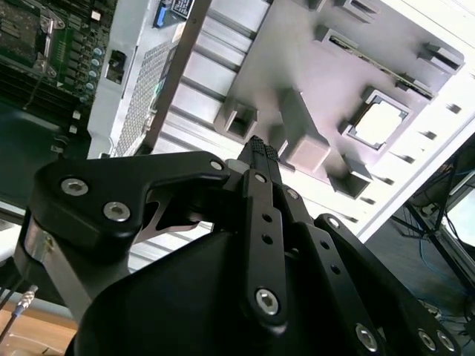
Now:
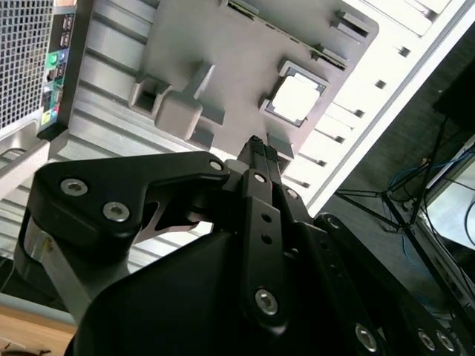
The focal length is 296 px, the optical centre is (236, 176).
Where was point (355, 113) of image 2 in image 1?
[427, 135]
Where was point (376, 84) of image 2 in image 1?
[451, 109]
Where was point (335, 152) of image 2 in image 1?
[404, 172]
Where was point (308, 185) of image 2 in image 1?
[373, 202]
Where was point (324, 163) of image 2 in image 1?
[392, 182]
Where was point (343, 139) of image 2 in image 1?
[413, 160]
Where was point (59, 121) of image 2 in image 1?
[145, 143]
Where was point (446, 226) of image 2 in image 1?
[466, 231]
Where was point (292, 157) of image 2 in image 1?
[370, 178]
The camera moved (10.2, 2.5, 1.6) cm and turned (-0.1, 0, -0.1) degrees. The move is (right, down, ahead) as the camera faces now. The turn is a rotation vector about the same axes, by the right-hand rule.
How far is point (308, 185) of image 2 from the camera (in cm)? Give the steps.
In image 1: (373, 202)
Lens distortion: small
Without the rotation = (373, 202) rotated by (0.1, 0, 0.1) degrees = (373, 202)
Disparity in x = 373 - 308 = 65 px
Pixels from centre = 373 - 236 = 137 px
Depth = (focal length · move right - pixels from centre · move ahead) / disparity = (296 · 10.2 - 137 · 1.6) / 65 = (3019.2 - 219.2) / 65 = 2800 / 65 = 43.1 cm
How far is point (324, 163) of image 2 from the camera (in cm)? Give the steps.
In image 1: (392, 182)
Lens distortion: small
Without the rotation = (392, 182) rotated by (0.1, 0, 0.1) degrees = (392, 182)
Disparity in x = 392 - 324 = 68 px
Pixels from centre = 392 - 236 = 156 px
Depth = (focal length · move right - pixels from centre · move ahead) / disparity = (296 · 10.2 - 156 · 1.6) / 68 = (3019.2 - 249.6) / 68 = 2769.6 / 68 = 40.7 cm
